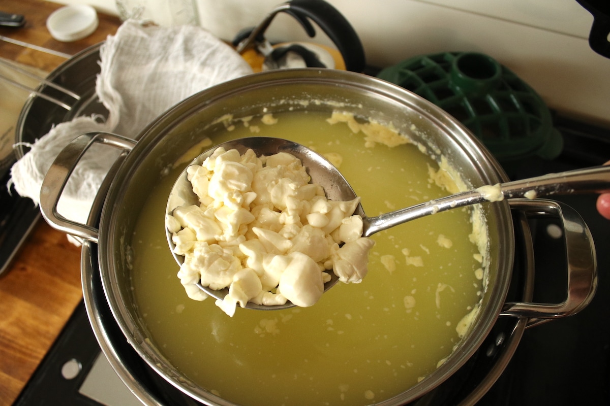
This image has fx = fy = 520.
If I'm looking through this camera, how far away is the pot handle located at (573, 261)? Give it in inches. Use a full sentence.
In camera coordinates, the pot handle located at (573, 261) has a depth of 12.3 inches.

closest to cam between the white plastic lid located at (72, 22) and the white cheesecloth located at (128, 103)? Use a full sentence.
Comparing the white plastic lid located at (72, 22) with the white cheesecloth located at (128, 103), the nearer to the camera is the white cheesecloth.

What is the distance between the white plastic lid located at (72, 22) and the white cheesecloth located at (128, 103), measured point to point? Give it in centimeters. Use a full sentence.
distance from the white plastic lid located at (72, 22) to the white cheesecloth located at (128, 103) is roughly 18.0 centimeters

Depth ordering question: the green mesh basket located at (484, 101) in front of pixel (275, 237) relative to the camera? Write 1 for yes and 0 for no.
0

